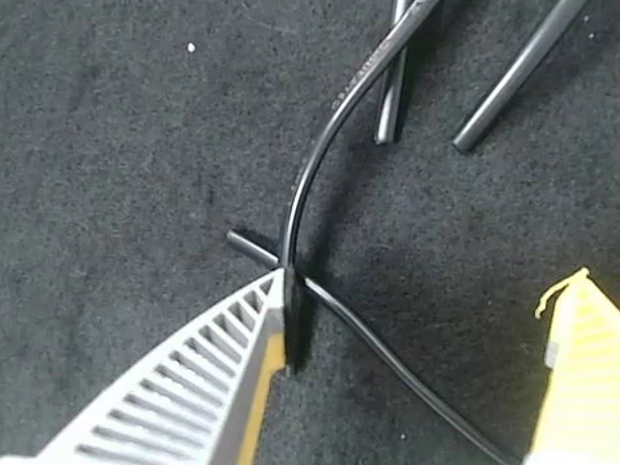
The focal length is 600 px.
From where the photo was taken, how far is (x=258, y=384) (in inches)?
4.26

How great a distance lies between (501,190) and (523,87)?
24 mm

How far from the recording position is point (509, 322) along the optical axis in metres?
0.13

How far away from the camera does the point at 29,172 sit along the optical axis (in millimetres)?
166

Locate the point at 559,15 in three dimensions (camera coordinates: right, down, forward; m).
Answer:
(0.052, -0.045, 0.123)

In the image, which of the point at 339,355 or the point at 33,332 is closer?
the point at 339,355

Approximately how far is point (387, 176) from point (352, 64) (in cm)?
2.8

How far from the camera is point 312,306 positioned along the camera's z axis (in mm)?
145

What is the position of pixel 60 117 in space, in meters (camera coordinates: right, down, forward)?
(-0.068, -0.031, 0.164)

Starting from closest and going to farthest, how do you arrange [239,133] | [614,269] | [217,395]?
1. [217,395]
2. [614,269]
3. [239,133]

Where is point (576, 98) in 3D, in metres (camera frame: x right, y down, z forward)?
(0.058, -0.029, 0.130)

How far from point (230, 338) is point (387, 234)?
48 millimetres

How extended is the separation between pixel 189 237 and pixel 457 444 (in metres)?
0.08

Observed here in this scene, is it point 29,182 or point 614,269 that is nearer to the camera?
point 614,269

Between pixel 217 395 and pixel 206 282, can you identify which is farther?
pixel 206 282

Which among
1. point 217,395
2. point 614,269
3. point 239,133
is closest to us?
point 217,395

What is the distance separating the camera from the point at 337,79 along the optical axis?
14.4 centimetres

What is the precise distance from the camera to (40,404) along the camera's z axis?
0.534 feet

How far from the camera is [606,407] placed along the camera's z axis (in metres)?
0.08

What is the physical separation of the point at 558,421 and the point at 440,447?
0.190 ft

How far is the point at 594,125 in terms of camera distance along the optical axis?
129 millimetres

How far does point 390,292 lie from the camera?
0.458 ft

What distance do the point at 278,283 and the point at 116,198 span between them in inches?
2.38
